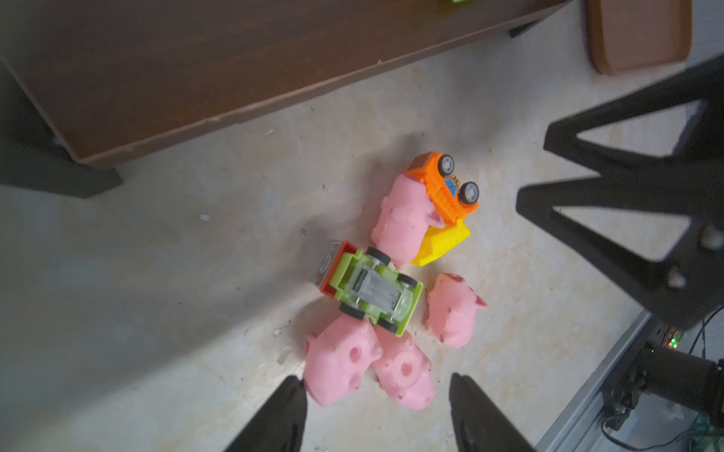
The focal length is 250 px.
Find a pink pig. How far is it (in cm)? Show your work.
Location: (453, 302)
Opposite edges: (438, 338), (466, 283)
Size in the image = sqrt((466 - 438)^2 + (338 - 283)^2) = 62 px
Physical size: about 3.7 cm
Depth = focal length * physical size / size in the image = 250 * 3.7 / 62 = 14.9 cm
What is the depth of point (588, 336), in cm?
29.4
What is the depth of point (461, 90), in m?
0.18
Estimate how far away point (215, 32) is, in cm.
8.1
